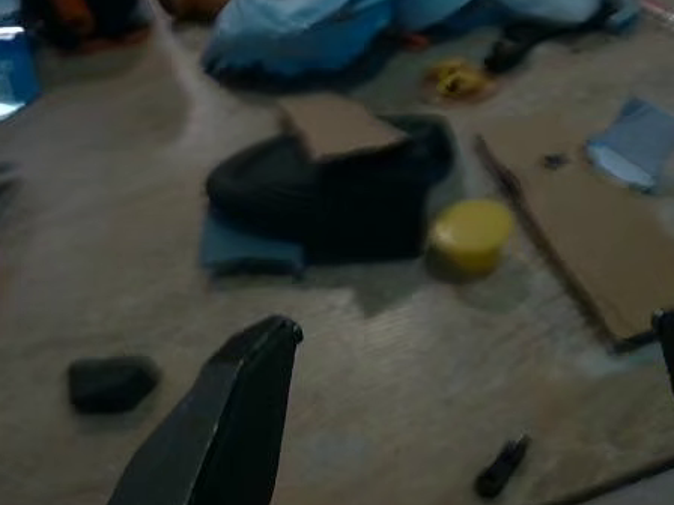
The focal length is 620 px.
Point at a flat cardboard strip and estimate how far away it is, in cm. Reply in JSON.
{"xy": [593, 229], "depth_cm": 24.0}
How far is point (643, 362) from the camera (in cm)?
19.3
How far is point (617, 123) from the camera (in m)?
0.285
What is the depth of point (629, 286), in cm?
21.5
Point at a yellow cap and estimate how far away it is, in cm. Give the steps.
Pixel: (471, 238)
Endpoints: (453, 272), (483, 199)
Span in the image = sqrt((483 - 453)**2 + (272 - 199)**2) = 79 px
Physical span ~ 3.2 cm
Distance from the camera = focal length * physical span / span in the image = 620 * 3.2 / 79 = 25.1 cm
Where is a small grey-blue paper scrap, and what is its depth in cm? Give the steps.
Pixel: (638, 139)
Endpoints: (607, 129), (667, 159)
Span in the image = sqrt((667 - 607)**2 + (159 - 129)**2) = 67 px
Physical span ~ 3.1 cm
Distance from the camera = focal length * physical span / span in the image = 620 * 3.1 / 67 = 28.7 cm
